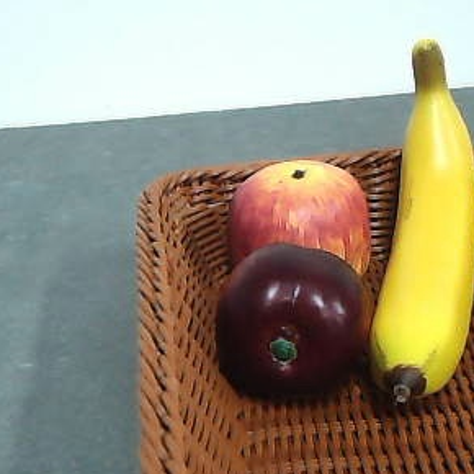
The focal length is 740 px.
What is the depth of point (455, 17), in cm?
67.9
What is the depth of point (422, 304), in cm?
29.8
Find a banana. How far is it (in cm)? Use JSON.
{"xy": [419, 327], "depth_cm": 28.7}
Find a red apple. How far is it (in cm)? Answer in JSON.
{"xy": [299, 203], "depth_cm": 33.3}
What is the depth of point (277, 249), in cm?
30.5
